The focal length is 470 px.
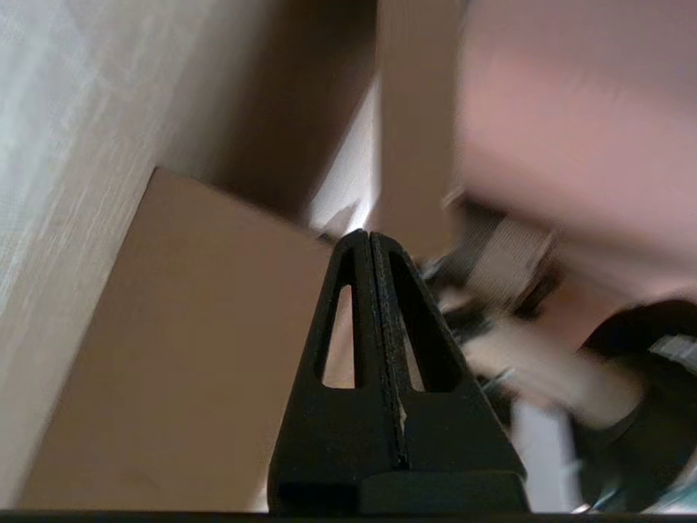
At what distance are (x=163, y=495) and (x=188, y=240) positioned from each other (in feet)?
0.41

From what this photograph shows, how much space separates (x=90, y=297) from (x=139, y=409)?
2.37 inches

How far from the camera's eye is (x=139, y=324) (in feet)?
0.76

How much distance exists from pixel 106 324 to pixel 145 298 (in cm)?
2.5

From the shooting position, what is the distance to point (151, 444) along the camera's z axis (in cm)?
22.2

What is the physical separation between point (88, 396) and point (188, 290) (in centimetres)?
7.5

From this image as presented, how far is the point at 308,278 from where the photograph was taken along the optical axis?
0.23m

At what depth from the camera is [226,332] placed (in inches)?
8.86

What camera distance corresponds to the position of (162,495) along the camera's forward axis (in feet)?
0.71

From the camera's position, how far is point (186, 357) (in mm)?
226

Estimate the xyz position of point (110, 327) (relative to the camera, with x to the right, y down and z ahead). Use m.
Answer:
(-0.121, 0.034, 0.231)

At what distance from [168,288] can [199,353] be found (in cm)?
3.6

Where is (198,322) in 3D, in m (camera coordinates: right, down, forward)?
(-0.074, 0.030, 0.227)

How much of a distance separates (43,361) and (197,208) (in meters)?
0.10

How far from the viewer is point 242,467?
0.706 feet

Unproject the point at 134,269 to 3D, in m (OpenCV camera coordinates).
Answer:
(-0.109, 0.004, 0.233)

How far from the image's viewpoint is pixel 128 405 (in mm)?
226

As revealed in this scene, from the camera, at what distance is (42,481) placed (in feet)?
0.75
